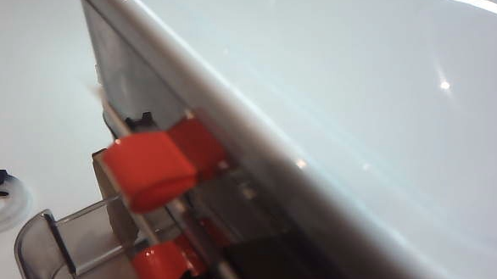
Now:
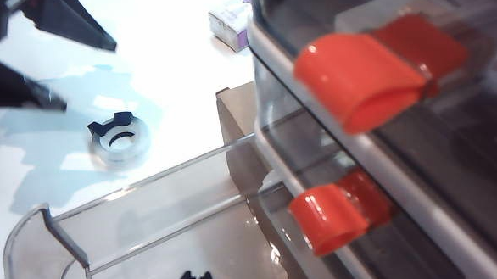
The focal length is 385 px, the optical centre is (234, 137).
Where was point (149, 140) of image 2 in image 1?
[25, 200]
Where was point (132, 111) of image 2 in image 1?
[6, 169]
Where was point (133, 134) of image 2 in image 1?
[7, 194]
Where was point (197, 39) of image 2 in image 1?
[82, 93]
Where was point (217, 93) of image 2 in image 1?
[93, 155]
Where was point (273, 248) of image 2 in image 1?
out of view
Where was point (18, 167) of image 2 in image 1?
out of view
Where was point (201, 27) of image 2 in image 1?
[87, 81]
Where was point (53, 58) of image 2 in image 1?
out of view
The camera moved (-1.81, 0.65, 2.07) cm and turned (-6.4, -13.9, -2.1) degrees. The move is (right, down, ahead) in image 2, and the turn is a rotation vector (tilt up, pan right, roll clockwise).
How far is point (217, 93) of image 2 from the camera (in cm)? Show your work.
Same point in image 1: (93, 155)
Lens distortion: small
Without the rotation = (93, 155) rotated by (6.4, 13.9, 2.1) degrees = (192, 109)
Disparity in x = 192 - 217 = -25 px
Pixels from centre = 192 - 234 = -42 px
Depth = (focal length × move right - pixels from centre × move ahead) / disparity = (385 × (-1.81) - (-42) × 2.07) / (-25) = (-696.85 - (-86.94)) / (-25) = -609.91 / (-25) = 24.4 cm
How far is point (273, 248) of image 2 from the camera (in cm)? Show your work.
Same point in image 1: out of view, so can't triangulate
Estimated depth ≈ 27.3 cm
